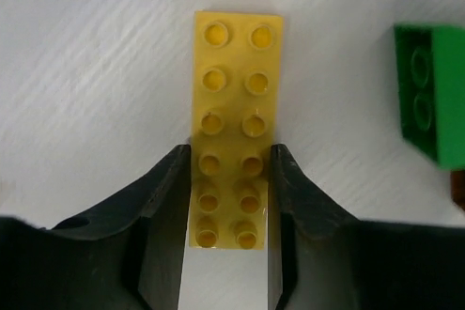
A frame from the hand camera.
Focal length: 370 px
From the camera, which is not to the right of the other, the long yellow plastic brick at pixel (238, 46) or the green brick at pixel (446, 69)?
the long yellow plastic brick

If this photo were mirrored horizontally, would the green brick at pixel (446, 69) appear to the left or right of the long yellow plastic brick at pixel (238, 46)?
left

